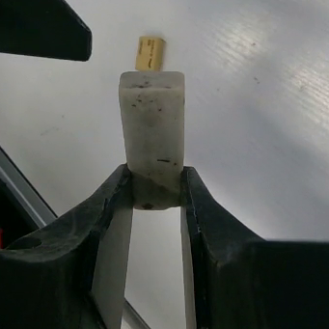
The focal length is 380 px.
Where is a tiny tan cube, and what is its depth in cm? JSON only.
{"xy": [150, 53], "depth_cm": 35.6}
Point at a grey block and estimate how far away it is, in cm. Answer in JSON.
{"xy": [151, 124], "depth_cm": 12.5}
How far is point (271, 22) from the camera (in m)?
0.312
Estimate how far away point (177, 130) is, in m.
0.126
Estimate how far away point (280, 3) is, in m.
0.309
